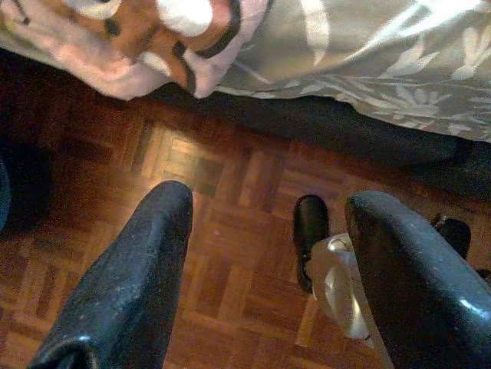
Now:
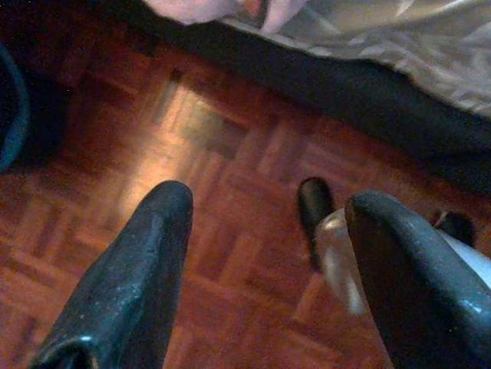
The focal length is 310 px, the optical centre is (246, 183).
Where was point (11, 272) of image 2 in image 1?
[15, 337]
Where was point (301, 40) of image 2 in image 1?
[242, 89]
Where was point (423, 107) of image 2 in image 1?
[372, 130]
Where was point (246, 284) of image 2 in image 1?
[245, 316]
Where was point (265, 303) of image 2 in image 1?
[266, 332]
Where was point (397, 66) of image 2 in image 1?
[337, 99]
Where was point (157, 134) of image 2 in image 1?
[139, 182]
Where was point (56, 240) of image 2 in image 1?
[55, 299]
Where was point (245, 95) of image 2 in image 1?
[217, 133]
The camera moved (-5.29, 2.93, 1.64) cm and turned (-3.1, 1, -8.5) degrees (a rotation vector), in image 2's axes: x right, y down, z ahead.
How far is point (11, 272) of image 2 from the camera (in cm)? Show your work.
Same point in image 1: (15, 337)
Lens distortion: small
Corrected for the turn = (15, 337) rotated by (3.1, -1, 8.5) degrees = (-7, 283)
Parallax in x = -7 - 11 = -18 px
Pixels from centre = -7 - 246 = -253 px
Depth = (focal length · move right - pixels from centre · move ahead) / parallax = (310 · (-5.29) - (-253) · 1.64) / (-18) = (-1639.9 - (-414.92)) / (-18) = -1224.98 / (-18) = 68.1 cm
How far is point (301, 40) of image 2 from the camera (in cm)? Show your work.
Same point in image 1: (242, 89)
Lens distortion: small
Corrected for the turn = (242, 89) rotated by (3.1, -1, 8.5) degrees = (252, 70)
Parallax in x = 252 - 301 = -49 px
Pixels from centre = 252 - 246 = 6 px
Depth = (focal length · move right - pixels from centre · move ahead) / parallax = (310 · (-5.29) - 6 · 1.64) / (-49) = (-1639.9 - 9.84) / (-49) = -1649.74 / (-49) = 33.7 cm
